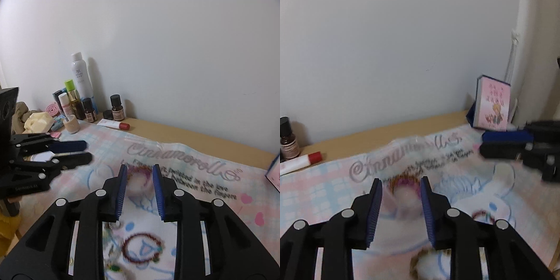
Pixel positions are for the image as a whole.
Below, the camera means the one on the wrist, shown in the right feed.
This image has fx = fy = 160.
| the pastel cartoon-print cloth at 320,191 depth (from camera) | 21 centimeters |
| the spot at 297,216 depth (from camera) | 16 centimeters |
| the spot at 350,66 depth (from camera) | 28 centimeters |
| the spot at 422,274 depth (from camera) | 15 centimeters |
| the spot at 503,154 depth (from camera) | 14 centimeters |
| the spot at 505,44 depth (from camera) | 56 centimeters |
